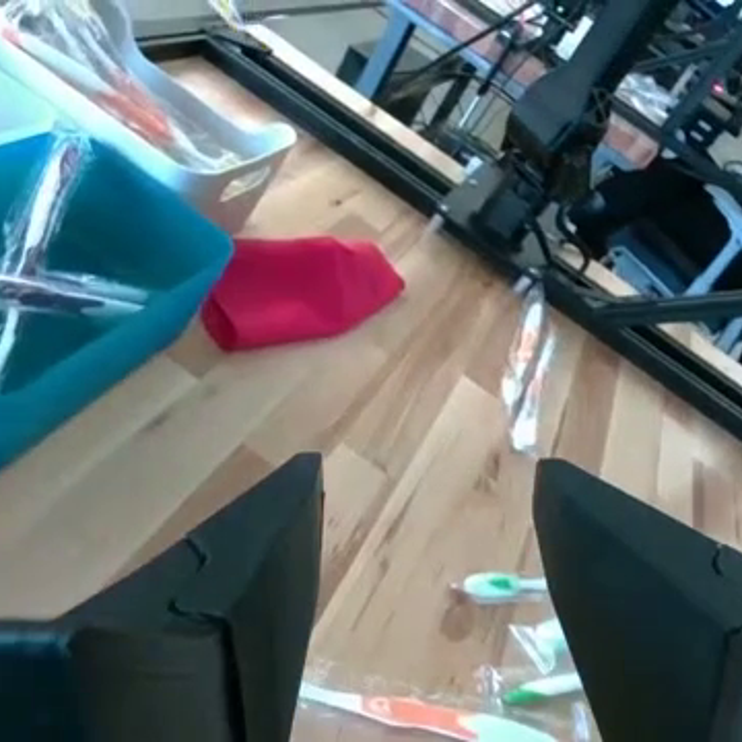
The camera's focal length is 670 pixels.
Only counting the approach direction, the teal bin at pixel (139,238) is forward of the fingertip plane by 0.31 m.
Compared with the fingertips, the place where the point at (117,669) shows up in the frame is lower.
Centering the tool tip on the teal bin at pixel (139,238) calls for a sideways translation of 0.15 m left.
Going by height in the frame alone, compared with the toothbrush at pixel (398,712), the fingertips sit higher.
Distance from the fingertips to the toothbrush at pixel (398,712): 0.24 m.
